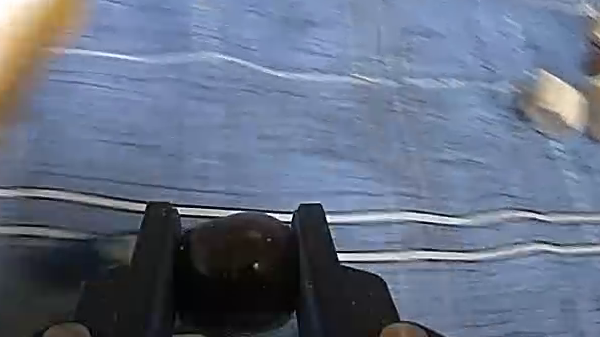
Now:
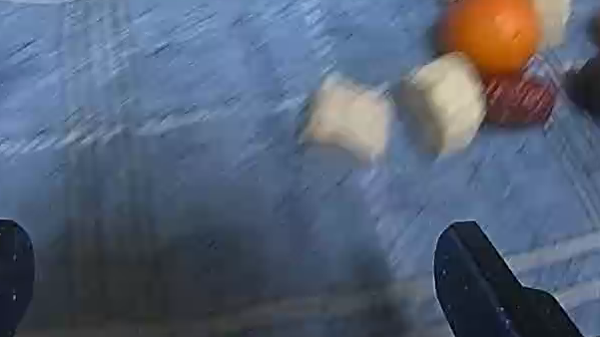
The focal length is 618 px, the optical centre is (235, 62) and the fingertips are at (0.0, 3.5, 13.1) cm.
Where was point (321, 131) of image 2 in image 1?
[534, 108]
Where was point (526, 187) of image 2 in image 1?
out of view
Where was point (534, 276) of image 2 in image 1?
out of view
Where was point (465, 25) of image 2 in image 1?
out of view
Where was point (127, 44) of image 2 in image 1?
[390, 20]
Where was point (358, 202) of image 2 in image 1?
[554, 159]
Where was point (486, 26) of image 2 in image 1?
out of view
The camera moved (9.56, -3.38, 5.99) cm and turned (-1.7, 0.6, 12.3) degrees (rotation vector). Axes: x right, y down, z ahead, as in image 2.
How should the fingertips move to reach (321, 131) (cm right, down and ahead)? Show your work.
In image 1: (534, 108)
Lens distortion: too large to triangulate
Depth ~ 16.2 cm
Right of the camera = (x - centre x) * depth / focal length = (321 - 235) * 16.2 / 618 = 2.3 cm
Down from the camera = (y - centre y) * depth / focal length = (131 - 62) * 16.2 / 618 = 1.8 cm
From the fingertips = (right, down, depth) - fingertips = (2.3, 1.8, 16.2) - (0.0, 3.5, 13.1) = (2.3, -1.7, 3.1) cm
Would closing now pinch that exact spot? no
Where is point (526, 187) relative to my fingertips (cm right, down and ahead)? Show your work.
In image 1: out of view, so can't triangulate
Depth ~ 16.3 cm
Right of the camera ~ 8.5 cm
Down from the camera ~ 3.7 cm
From the fingertips = (right, down, depth) - fingertips = (8.5, 3.7, 16.3) - (0.0, 3.5, 13.1) = (8.5, 0.2, 3.2) cm
Would closing now pinch that exact spot? no
